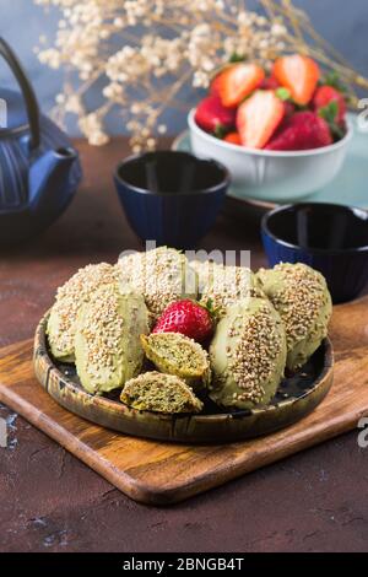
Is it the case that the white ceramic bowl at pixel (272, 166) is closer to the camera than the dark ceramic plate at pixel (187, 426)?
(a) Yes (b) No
b

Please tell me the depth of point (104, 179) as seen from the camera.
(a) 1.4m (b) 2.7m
a

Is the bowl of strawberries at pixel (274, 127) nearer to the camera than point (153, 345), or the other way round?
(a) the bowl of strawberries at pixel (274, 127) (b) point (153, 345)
b

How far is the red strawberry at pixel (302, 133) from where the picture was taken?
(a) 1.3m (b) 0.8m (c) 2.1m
a

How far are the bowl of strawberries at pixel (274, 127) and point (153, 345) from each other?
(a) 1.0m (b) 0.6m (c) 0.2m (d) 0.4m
d

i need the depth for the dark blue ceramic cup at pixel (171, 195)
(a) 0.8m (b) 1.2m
b

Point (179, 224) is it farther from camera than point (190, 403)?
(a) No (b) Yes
b

